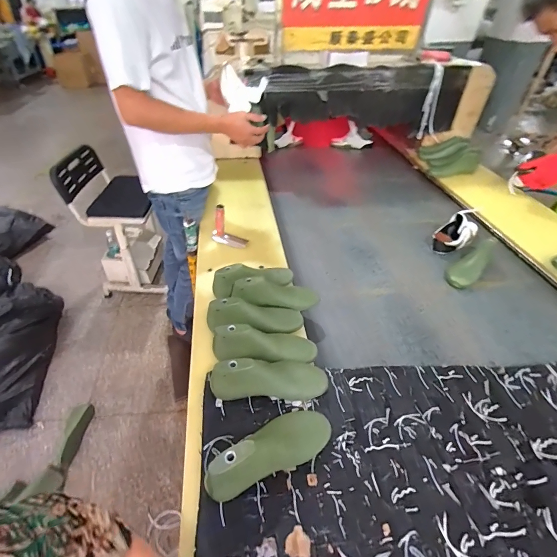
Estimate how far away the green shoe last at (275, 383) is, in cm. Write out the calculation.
Edges: (208, 379), (328, 380)
True size across the line of sight ≈ 23.7 cm
Apparent size = sqrt((328 - 208)^2 + (380 - 379)^2) = 120 px
Focal length ≈ 320 px
Depth = focal length * true size / apparent size = 320 * 23.7 / 120 = 63.2 cm
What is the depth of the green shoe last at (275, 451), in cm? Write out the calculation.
Edges: (204, 487), (329, 421)
True size across the line of sight ≈ 23.2 cm
Apparent size = sqrt((329 - 204)^2 + (487 - 421)^2) = 141 px
Depth = focal length * true size / apparent size = 320 * 23.2 / 141 = 52.7 cm
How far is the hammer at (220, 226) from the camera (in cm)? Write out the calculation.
Edges: (216, 206), (245, 247)
True size across the line of sight ≈ 16.3 cm
Apparent size = sqrt((245 - 216)^2 + (247 - 206)^2) = 50 px
Depth = focal length * true size / apparent size = 320 * 16.3 / 50 = 104.3 cm
